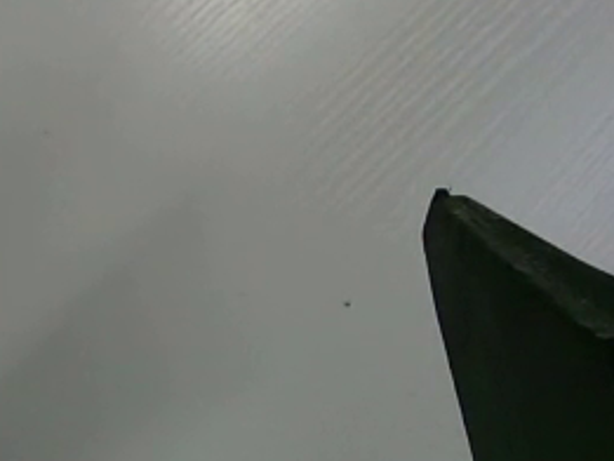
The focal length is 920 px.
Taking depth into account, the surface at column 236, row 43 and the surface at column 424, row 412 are 157 millimeters apart.
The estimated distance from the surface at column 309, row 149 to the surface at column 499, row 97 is 75 millimeters.
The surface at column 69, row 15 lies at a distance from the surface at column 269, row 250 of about 113 millimeters.
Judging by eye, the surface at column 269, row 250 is 346 millimeters from the camera.
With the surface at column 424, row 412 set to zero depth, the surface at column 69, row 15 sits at -52 millimeters.
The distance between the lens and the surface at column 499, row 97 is 354 millimeters.
